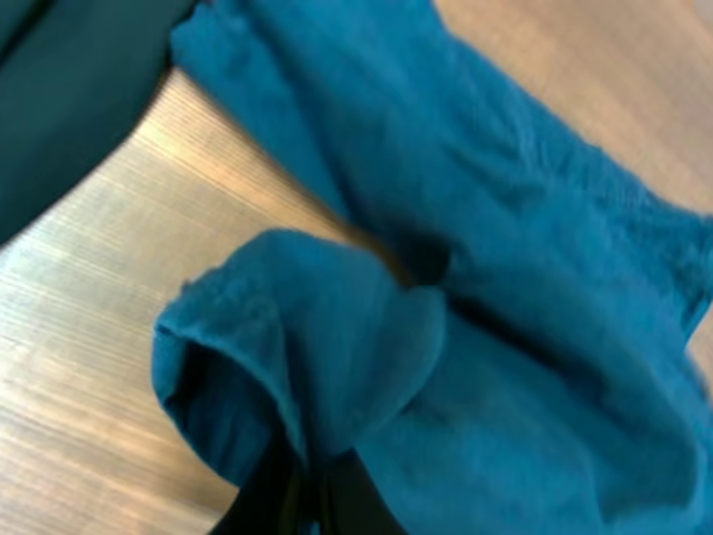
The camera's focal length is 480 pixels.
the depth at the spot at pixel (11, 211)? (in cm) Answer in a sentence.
Its depth is about 21.3 cm.
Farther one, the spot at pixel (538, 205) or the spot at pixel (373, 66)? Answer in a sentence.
The spot at pixel (538, 205) is deeper.
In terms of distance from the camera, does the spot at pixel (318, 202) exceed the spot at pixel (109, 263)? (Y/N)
Y
